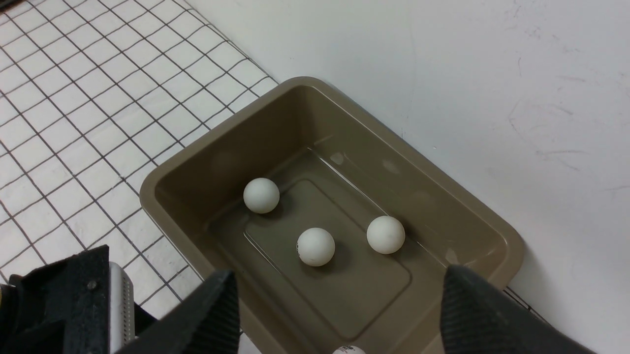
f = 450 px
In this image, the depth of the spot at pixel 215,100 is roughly 62 centimetres.
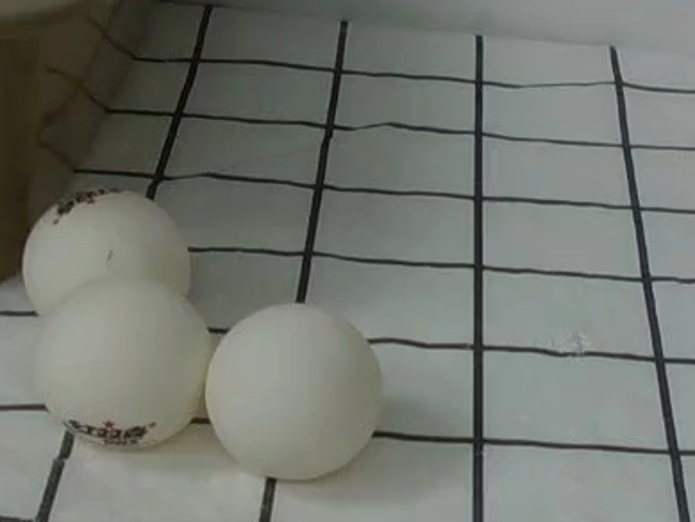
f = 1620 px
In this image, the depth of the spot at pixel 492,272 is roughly 46 centimetres.
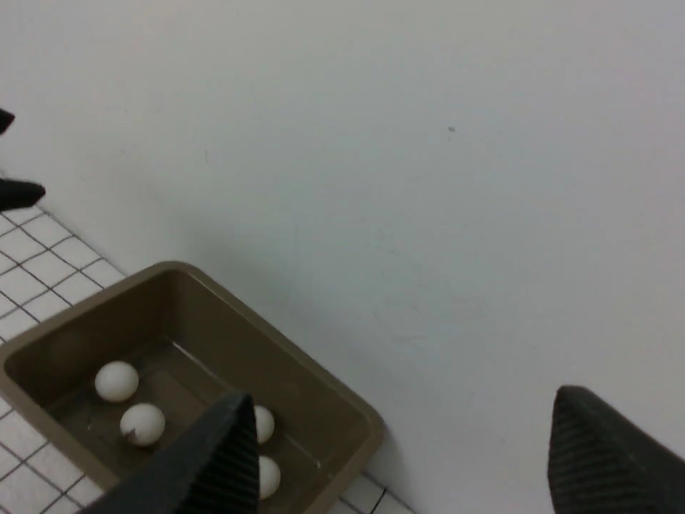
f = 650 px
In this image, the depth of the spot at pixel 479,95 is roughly 44 centimetres.
